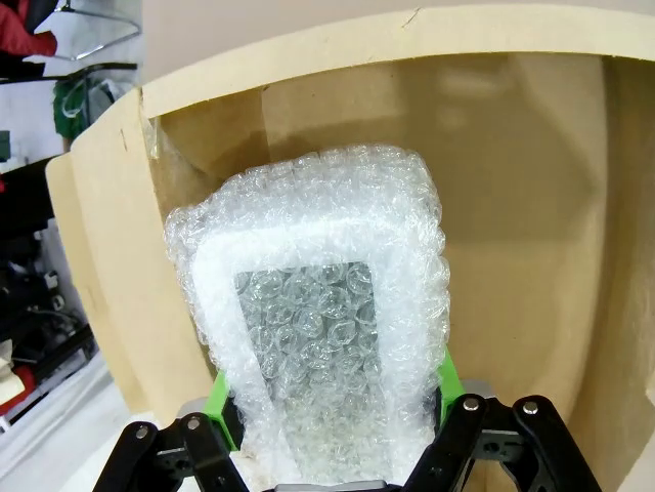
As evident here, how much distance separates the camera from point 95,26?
114.7cm

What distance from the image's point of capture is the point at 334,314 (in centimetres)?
9.9

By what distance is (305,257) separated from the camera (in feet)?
0.31

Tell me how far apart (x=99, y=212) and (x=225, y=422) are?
132mm

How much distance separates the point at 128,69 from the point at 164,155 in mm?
1402

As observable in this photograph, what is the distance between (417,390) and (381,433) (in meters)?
0.02

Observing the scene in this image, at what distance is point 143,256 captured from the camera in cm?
14.4

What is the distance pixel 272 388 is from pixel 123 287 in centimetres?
11.4

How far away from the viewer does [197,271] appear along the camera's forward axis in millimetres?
98

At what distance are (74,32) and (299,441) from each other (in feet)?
6.25

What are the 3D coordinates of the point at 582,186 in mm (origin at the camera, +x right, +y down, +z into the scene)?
(123, -32, 151)

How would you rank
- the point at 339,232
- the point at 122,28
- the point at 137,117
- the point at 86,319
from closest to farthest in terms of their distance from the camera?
the point at 339,232 < the point at 137,117 < the point at 122,28 < the point at 86,319

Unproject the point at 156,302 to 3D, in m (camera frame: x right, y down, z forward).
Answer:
(-0.077, 0.023, 0.151)

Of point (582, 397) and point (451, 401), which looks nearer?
point (451, 401)

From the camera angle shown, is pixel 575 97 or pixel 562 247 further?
pixel 562 247

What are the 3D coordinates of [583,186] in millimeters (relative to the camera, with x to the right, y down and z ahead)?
(123, -32, 151)

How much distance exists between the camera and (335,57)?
0.09m

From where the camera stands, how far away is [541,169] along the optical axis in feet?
0.51

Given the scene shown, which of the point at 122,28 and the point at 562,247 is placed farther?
the point at 122,28

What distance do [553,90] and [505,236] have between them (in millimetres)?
76

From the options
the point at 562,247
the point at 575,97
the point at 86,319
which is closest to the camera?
the point at 575,97

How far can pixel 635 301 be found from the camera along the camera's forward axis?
0.405ft

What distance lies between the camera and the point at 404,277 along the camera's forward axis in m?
0.09
